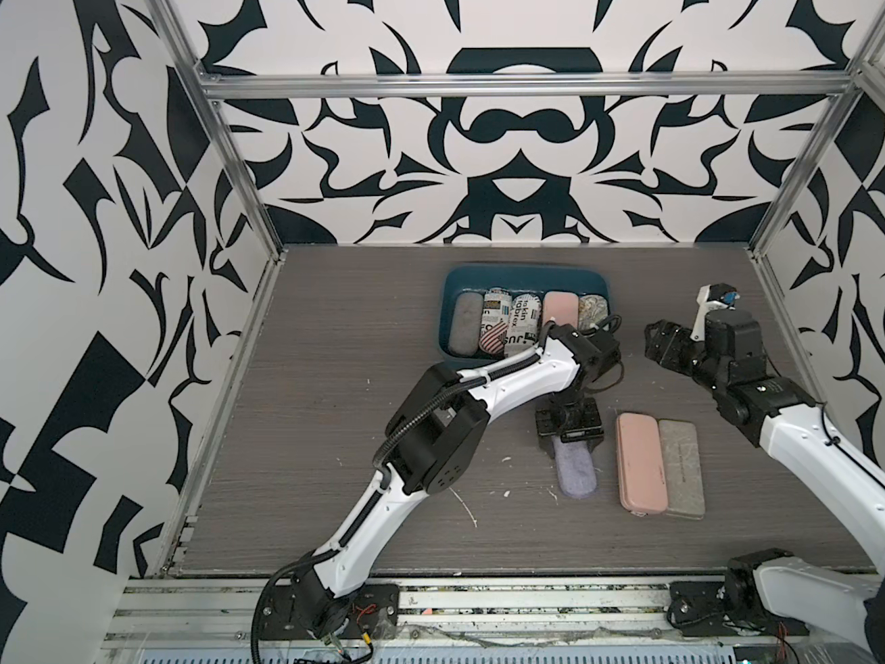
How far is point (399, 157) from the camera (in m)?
1.094
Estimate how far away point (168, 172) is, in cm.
88.8
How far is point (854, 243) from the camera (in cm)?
96.9
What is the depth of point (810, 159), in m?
1.060
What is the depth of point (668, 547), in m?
0.819
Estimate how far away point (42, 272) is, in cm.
63.6
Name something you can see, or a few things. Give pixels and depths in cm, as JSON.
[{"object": "white slotted cable duct", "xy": [633, 660], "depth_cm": 72.1}, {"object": "aluminium frame back crossbar", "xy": [829, 80], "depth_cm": 94.4}, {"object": "grey felt flat glasses case", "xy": [685, 495], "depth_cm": 83.6}]
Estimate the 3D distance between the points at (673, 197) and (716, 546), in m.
0.732
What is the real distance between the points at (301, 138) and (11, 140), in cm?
50.8
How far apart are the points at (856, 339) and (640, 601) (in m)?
0.621
